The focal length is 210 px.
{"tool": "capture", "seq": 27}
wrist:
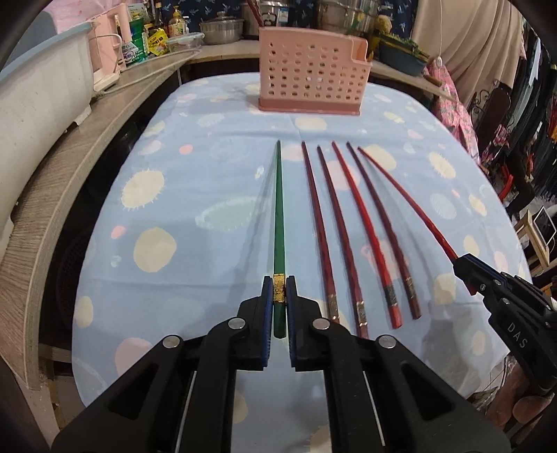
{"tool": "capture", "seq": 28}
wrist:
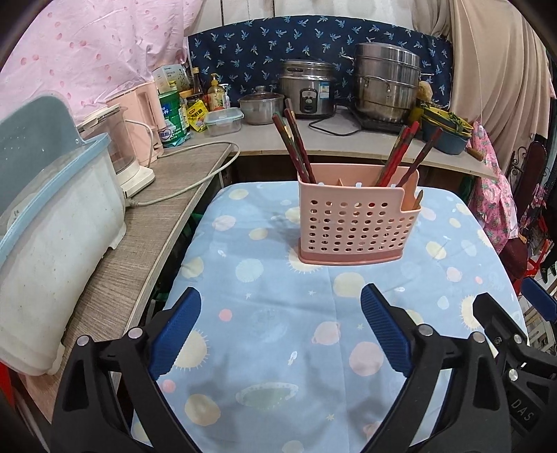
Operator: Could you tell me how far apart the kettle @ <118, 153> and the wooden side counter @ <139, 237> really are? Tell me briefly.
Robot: About 0.340 m.
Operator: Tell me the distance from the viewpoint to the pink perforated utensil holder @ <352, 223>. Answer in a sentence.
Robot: The camera is 0.281 m from the pink perforated utensil holder @ <352, 223>.
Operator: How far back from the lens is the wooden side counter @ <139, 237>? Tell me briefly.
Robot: About 0.319 m.
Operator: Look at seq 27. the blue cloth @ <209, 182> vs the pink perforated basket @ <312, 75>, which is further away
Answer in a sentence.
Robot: The pink perforated basket is the farther one.
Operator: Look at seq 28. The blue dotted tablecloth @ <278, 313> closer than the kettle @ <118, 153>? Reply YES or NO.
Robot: YES.
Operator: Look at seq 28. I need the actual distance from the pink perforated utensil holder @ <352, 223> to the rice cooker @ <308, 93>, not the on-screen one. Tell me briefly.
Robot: roughly 0.682 m
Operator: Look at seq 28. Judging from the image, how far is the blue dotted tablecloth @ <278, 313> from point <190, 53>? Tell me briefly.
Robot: Just about 1.290 m.
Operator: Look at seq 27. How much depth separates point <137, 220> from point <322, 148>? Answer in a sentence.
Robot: The gap is 0.074 m.
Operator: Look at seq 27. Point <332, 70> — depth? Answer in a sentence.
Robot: The camera is 0.263 m from point <332, 70>.
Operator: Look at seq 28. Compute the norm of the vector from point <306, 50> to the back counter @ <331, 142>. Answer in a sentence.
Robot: It comes to 0.633 m.
